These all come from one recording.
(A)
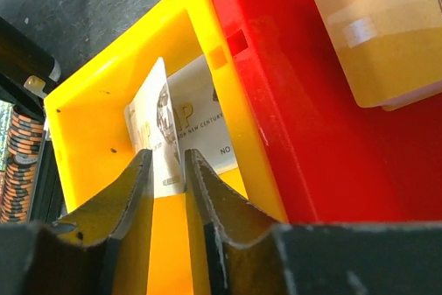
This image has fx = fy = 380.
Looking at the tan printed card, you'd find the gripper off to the left in this shot.
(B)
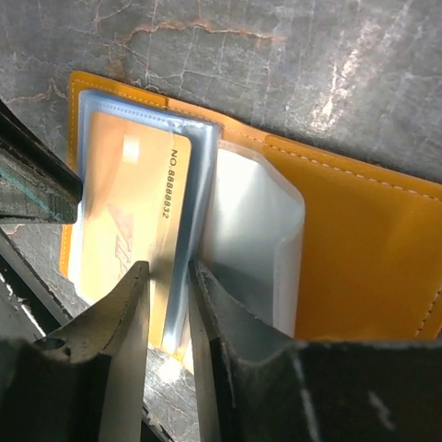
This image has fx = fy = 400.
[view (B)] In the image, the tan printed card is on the left.
